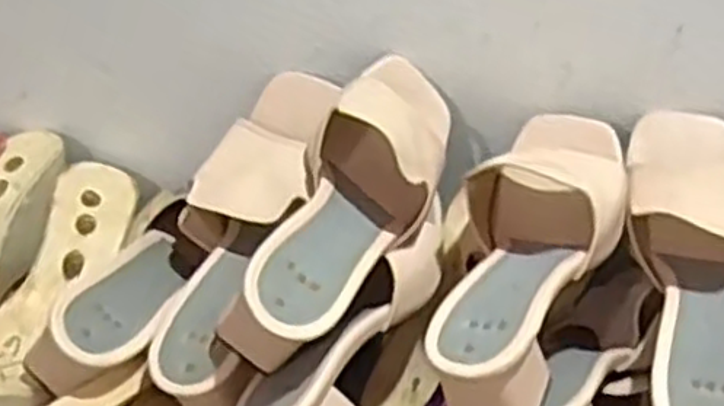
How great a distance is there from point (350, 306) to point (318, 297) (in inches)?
0.80

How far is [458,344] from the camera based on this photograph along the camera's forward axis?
0.488 meters

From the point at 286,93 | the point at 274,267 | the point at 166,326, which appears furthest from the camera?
the point at 286,93

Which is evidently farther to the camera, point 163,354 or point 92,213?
point 92,213

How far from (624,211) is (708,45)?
12.9cm

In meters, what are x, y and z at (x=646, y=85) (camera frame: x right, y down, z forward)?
(0.188, -0.078, 0.618)

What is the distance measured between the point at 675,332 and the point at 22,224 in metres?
0.457

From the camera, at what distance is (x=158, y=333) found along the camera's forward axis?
21.84 inches

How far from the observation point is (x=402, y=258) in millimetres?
568

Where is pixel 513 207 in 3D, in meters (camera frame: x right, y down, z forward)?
(0.099, 0.003, 0.612)

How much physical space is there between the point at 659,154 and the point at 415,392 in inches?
8.88

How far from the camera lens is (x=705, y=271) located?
1.832ft

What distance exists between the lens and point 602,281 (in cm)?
69.5

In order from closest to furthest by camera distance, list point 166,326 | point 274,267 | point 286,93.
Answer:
point 274,267 < point 166,326 < point 286,93

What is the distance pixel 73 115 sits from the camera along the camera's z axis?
72.7 cm

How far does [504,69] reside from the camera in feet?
2.047

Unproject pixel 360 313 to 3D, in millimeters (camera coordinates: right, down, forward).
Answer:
(-1, 64, 538)

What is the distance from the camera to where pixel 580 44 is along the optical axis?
1.997 feet

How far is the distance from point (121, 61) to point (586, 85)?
1.110 ft

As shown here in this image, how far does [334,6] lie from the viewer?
0.624 m

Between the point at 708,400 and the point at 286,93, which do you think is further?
the point at 286,93

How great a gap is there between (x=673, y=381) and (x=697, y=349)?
2.3cm

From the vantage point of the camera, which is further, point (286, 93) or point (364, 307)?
point (286, 93)
